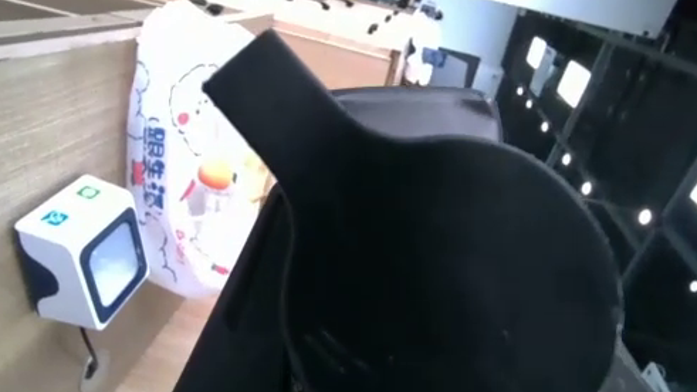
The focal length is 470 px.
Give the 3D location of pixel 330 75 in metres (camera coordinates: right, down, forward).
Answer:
(-0.038, -0.240, 0.940)

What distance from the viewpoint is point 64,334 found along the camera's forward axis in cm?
47.5

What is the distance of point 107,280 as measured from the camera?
1.360 ft

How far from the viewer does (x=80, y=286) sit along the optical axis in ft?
1.257

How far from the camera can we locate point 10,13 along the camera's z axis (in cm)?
64.9

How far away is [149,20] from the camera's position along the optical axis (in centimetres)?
47.7

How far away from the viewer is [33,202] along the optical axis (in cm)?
38.0

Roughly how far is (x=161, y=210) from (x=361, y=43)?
2.002ft

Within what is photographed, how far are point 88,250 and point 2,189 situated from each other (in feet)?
0.255

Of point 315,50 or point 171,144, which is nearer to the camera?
point 171,144

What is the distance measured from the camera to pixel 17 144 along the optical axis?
13.59 inches

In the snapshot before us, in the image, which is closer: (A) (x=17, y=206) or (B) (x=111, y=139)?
(A) (x=17, y=206)

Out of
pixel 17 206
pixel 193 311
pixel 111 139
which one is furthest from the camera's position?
pixel 193 311

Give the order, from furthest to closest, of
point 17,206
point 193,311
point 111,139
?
point 193,311
point 111,139
point 17,206

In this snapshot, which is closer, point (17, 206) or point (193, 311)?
point (17, 206)

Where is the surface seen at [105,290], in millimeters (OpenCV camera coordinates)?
(-223, 87, 414)

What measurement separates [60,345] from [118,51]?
310mm

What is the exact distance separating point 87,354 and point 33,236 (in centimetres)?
24.1

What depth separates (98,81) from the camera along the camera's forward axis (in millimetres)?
424

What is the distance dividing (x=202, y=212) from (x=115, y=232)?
14.5 centimetres

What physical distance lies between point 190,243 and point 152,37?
0.228m

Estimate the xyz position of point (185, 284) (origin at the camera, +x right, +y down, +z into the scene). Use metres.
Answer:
(-0.203, 0.111, 0.566)

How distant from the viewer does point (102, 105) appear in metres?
0.442
